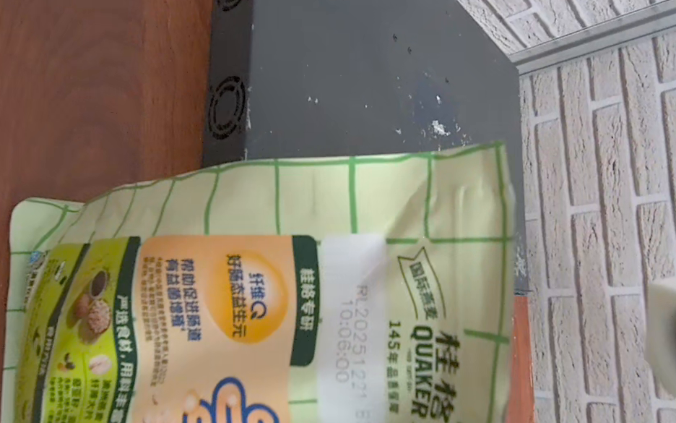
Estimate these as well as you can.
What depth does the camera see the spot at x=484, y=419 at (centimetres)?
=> about 10.1 cm
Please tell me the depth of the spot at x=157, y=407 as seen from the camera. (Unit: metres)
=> about 0.139 m
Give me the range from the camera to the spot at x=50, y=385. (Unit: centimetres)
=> about 15.5 cm
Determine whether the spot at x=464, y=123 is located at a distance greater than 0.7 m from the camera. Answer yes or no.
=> no
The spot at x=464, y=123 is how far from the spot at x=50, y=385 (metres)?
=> about 0.424 m
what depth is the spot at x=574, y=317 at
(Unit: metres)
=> about 0.694 m
